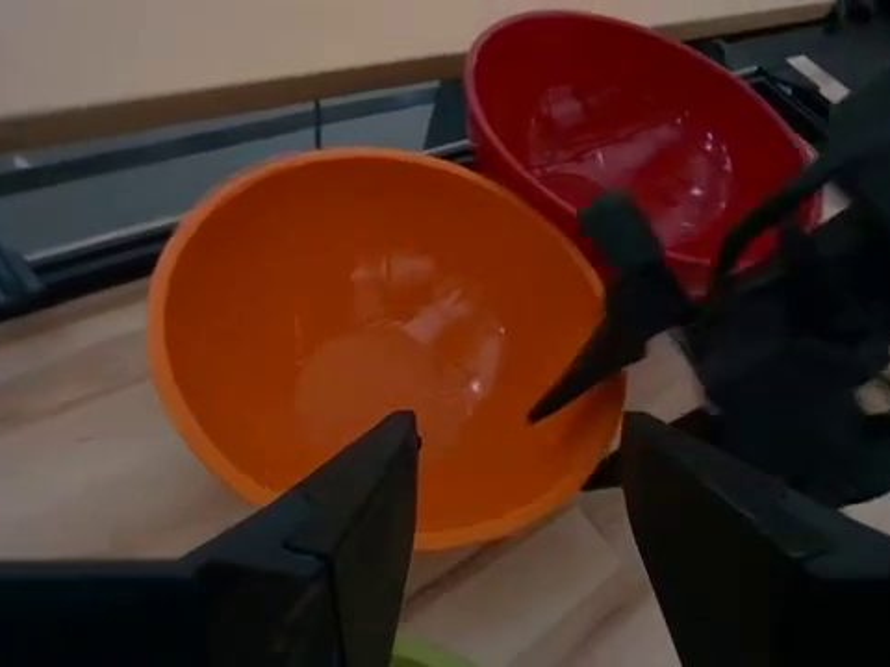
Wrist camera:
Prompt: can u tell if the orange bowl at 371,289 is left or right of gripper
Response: left

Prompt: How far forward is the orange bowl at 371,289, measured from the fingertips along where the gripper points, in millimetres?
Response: about 246 millimetres

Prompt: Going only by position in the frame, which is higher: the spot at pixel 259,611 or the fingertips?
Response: the fingertips

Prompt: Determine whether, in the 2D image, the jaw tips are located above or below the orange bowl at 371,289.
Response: below

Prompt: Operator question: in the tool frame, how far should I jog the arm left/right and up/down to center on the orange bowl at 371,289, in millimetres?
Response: 73 millimetres left / 37 millimetres down

